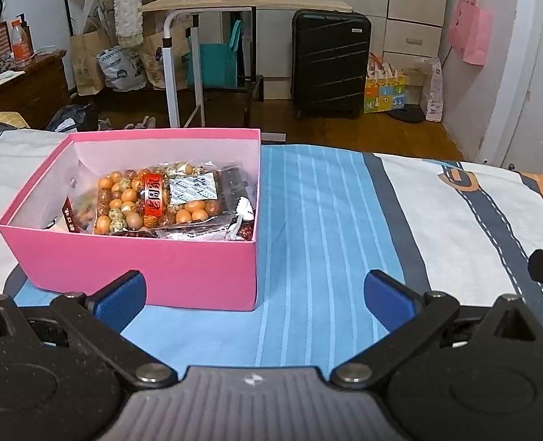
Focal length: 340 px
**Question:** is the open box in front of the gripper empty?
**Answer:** no, it has small round brown things and some packages in it.

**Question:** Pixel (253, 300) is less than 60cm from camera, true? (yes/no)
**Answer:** yes

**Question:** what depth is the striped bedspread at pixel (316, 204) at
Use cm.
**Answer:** 49.1cm

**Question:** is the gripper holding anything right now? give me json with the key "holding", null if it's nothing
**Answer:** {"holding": null}

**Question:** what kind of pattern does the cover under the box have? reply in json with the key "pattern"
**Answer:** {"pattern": "stripes"}

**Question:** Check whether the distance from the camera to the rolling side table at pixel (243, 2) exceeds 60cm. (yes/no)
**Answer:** yes

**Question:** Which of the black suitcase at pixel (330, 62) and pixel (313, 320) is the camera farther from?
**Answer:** the black suitcase at pixel (330, 62)

